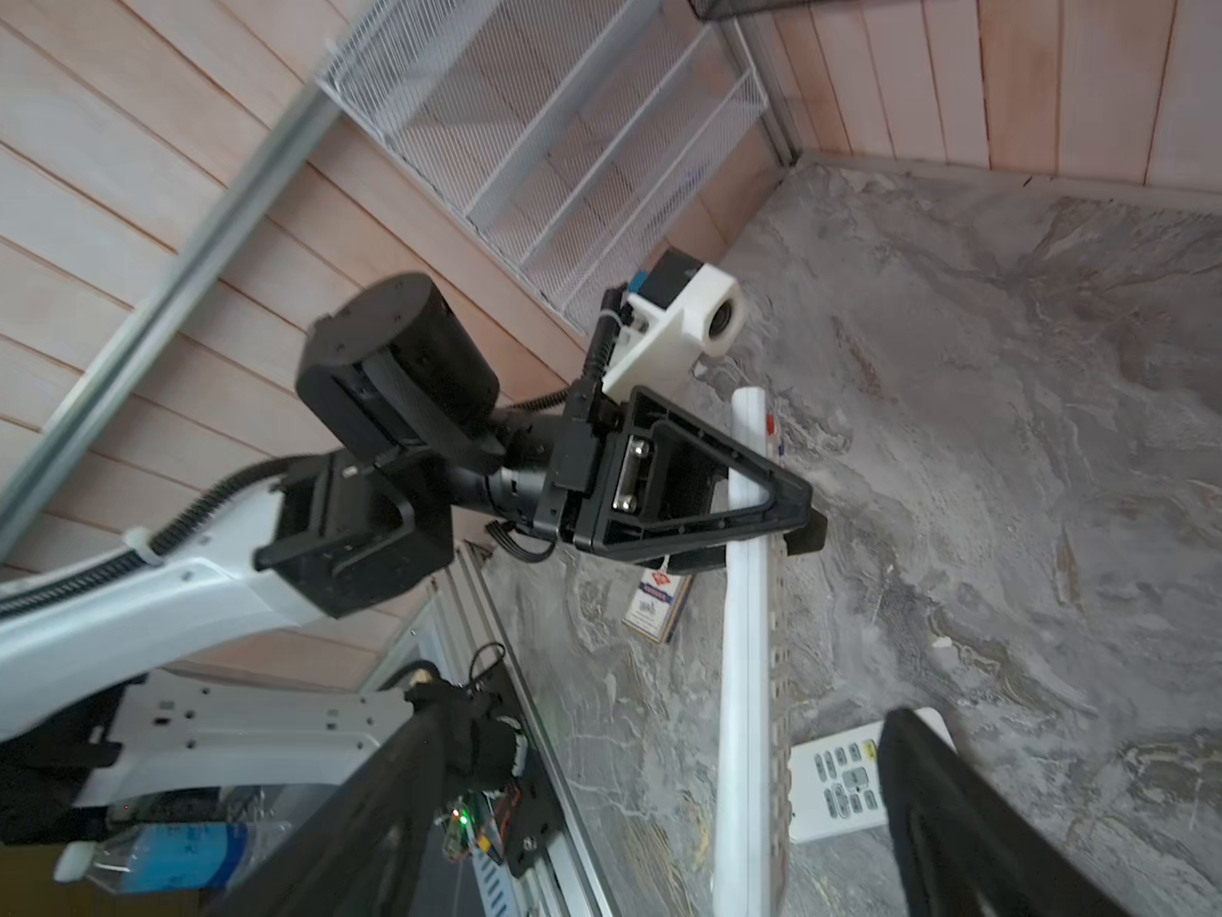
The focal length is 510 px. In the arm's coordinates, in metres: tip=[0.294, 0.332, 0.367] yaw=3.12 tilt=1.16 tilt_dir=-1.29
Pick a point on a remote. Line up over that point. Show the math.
Remote: at (838, 783)
Where the gripper would land: (954, 799)
Error right in the picture ≈ -0.069 m
Error up in the picture ≈ 0.011 m
Picture right, in the arm's axes = (cos(yaw), sin(yaw)) = (cos(3.12), sin(3.12)) = (-1.000, 0.022)
Picture up, in the arm's axes = (-sin(yaw), cos(yaw)) = (-0.022, -1.000)
Move = error right · picture right + error up · picture up = -0.069 · (-1.000, 0.022) + 0.011 · (-0.022, -1.000) = (0.069, -0.013) m
New position = tip + move = (0.294, 0.332) + (0.069, -0.013) = (0.363, 0.319) m
Distance to move = √(0.069² + (-0.013)²) = 0.070 m
Lined up to begin with (within 0.02 m)? 0.070 ≥ 0.02, so no
